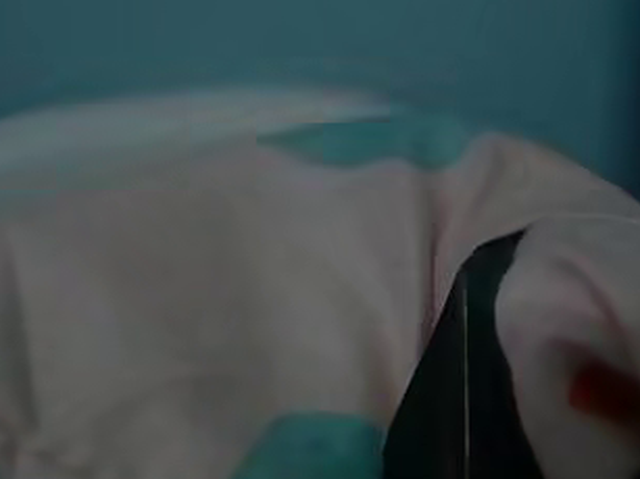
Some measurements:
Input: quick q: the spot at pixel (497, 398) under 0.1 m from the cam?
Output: Yes.
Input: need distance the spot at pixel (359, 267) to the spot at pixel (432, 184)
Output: ~0.017 m.
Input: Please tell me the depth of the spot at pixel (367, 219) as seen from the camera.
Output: ~0.117 m.
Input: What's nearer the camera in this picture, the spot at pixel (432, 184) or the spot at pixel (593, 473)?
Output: The spot at pixel (593, 473).
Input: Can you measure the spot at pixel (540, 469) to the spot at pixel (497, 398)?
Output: ~0.007 m.
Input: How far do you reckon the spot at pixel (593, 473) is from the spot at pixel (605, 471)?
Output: ~0.001 m.
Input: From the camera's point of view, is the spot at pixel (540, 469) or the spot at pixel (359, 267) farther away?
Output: The spot at pixel (359, 267).
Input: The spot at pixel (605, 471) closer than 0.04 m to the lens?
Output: No.
